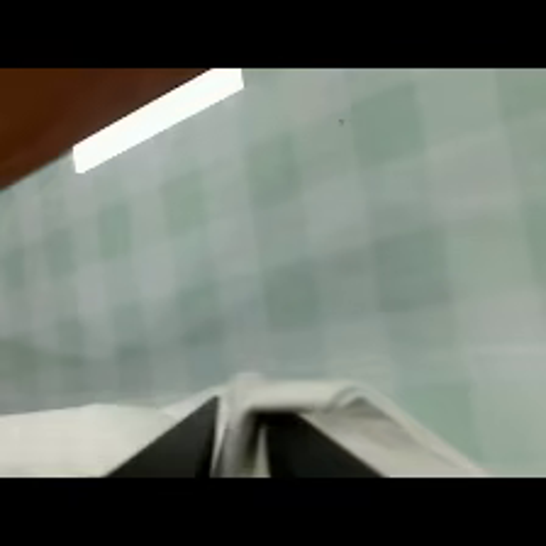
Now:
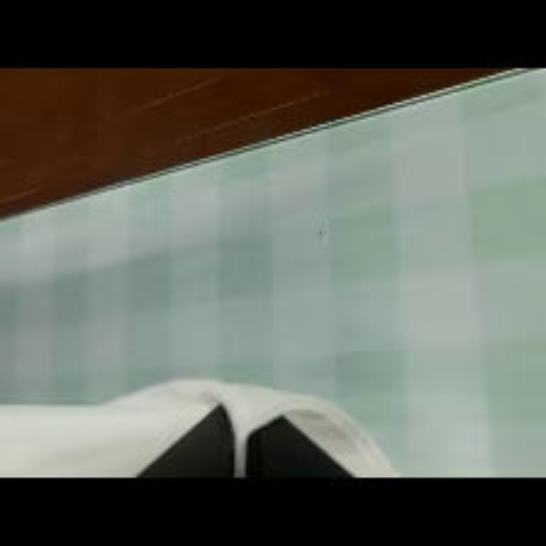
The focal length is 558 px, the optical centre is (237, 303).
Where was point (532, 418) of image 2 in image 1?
out of view
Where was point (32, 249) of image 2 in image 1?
[74, 190]
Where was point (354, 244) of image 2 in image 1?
[376, 126]
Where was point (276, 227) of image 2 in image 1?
[298, 124]
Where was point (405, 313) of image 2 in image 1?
[432, 186]
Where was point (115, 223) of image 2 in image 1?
[146, 149]
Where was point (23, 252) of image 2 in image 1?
[66, 194]
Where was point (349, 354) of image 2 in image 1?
[379, 237]
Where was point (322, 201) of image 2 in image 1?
[341, 88]
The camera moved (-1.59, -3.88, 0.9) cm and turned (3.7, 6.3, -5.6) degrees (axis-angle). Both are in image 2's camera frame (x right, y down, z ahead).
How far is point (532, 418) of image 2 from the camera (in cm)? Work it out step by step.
Same point in image 1: out of view, so can't triangulate
Estimated depth ≈ 26.1 cm
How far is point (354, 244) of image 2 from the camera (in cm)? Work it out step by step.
Same point in image 1: (376, 126)
Lens distortion: small
With the camera's turn undone = (376, 126) rotated by (-3.7, -6.3, 5.6) degrees = (325, 179)
Parallax in y = 179 − 244 = -65 px
Pixels from centre = 179 − 303 = -124 px
Depth = (focal length × move down − pixels from centre × move ahead) / parallax = (558 × (-3.88) − (-124) × 0.9) / (-65) = (-2165.04 − (-111.6)) / (-65) = -2053.44 / (-65) = 31.6 cm
